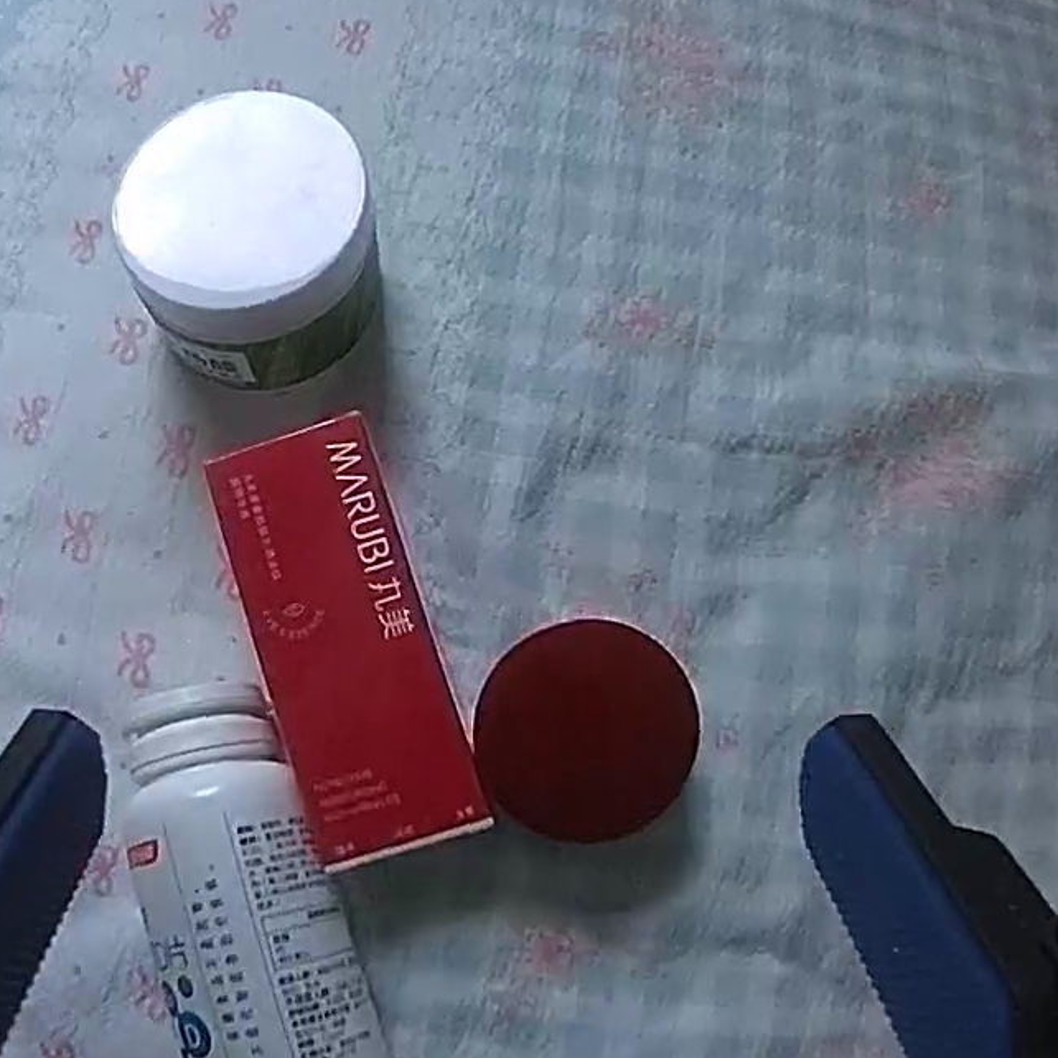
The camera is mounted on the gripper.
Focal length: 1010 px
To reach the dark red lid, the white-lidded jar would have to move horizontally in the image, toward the right.
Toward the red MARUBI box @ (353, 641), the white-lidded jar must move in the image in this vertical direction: down.
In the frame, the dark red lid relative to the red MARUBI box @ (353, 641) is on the right.
